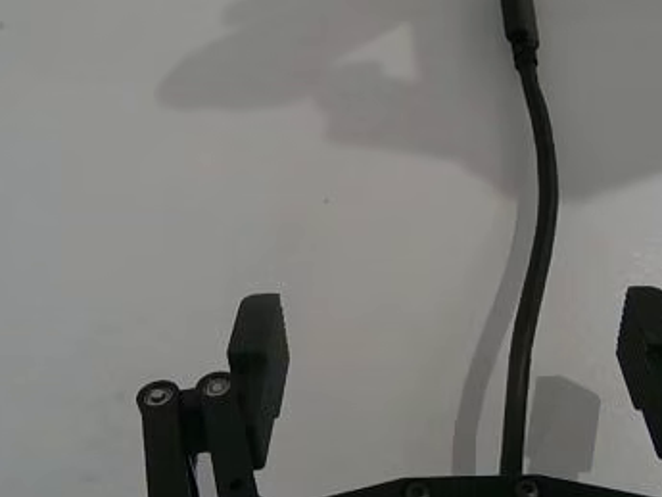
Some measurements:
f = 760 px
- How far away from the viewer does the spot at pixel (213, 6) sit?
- approx. 25.1 cm
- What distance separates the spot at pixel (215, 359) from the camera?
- approx. 20.6 cm
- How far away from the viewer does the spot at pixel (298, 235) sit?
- approx. 21.6 cm
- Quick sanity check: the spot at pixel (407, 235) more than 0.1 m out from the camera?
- yes
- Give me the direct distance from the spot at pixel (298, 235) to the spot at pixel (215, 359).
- approx. 4.1 cm
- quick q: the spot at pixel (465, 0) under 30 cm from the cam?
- yes
